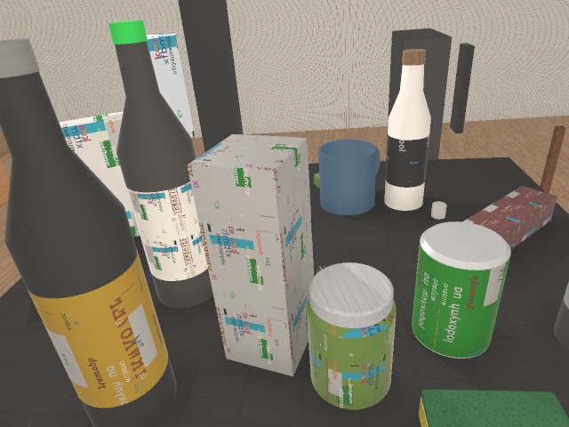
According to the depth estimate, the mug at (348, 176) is 605 mm from the camera.
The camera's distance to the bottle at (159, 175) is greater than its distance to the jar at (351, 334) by 96 mm.
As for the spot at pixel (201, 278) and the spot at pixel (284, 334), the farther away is the spot at pixel (201, 278).
